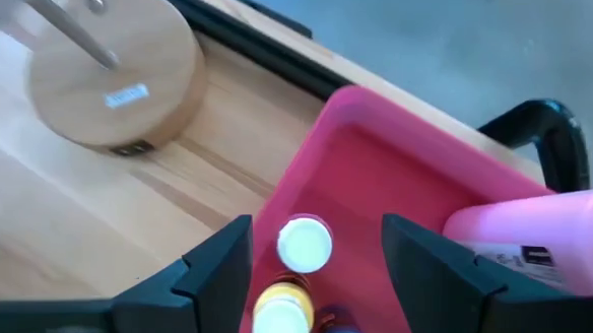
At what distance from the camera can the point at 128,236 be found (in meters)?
0.27

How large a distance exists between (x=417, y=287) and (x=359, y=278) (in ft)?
0.60

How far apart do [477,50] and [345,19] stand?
1.657 ft

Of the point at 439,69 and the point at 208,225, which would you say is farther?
the point at 439,69

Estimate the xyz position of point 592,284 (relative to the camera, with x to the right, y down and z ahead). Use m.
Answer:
(0.115, 0.046, 0.128)

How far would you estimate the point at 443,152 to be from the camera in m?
0.23

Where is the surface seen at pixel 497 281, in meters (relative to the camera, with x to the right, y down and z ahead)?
(0.038, 0.022, 0.062)

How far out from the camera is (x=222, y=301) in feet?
0.23

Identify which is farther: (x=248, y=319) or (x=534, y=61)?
(x=534, y=61)

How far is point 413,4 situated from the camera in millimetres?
1268

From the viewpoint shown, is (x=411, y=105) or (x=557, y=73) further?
(x=557, y=73)

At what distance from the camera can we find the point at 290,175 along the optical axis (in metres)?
0.23

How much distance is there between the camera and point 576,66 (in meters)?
1.21

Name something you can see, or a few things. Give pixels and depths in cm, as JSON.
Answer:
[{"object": "white-capped bottle", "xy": [304, 244], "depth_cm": 16.3}]

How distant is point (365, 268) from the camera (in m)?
0.26

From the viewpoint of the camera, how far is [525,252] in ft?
0.51

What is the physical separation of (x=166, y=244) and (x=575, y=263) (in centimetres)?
25.6

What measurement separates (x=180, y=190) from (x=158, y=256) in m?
0.06
